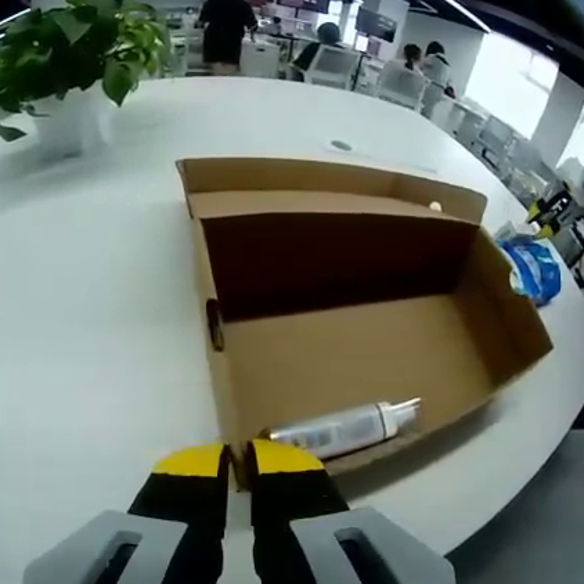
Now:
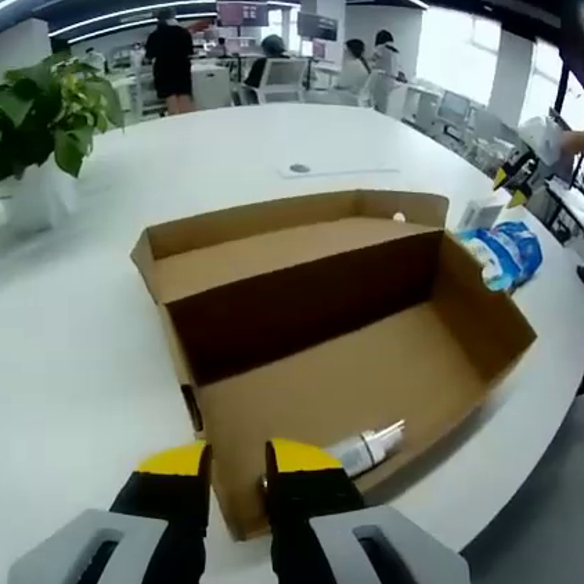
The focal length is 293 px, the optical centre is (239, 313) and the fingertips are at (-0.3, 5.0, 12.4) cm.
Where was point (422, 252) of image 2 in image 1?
[455, 243]
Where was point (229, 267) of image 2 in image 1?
[269, 203]
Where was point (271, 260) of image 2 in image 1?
[313, 206]
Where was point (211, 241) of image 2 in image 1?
[248, 186]
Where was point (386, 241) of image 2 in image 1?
[424, 217]
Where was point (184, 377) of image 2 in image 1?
[211, 291]
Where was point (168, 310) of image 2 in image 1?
[202, 226]
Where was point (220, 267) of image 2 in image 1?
[258, 203]
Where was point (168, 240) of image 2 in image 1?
[205, 174]
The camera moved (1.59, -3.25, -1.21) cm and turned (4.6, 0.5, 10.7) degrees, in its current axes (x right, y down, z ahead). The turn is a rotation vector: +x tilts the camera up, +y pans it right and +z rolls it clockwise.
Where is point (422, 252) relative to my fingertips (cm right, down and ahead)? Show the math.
In image 1: (455, 243)
Lens distortion: too large to triangulate
Depth ≈ 25.7 cm
Right of the camera ≈ 19.1 cm
Down from the camera ≈ -6.3 cm
Offset = (right, down, depth) − fingertips = (19.1, -6.3, 25.7) − (-0.3, 5.0, 12.4) = (19.4, -11.3, 13.3) cm
Between the fingers? no
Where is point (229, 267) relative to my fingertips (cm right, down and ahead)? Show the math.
In image 1: (269, 203)
Lens distortion: too large to triangulate
Depth ≈ 23.6 cm
Right of the camera = (x − centre x) × depth ÷ focal length = (229 − 239) × 23.6 ÷ 293 = -0.8 cm
Down from the camera = (y − centre y) × depth ÷ focal length = (267 − 313) × 23.6 ÷ 293 = -3.7 cm
Offset = (right, down, depth) − fingertips = (-0.8, -3.7, 23.6) − (-0.3, 5.0, 12.4) = (-0.5, -8.7, 11.2) cm
Between the fingers? no
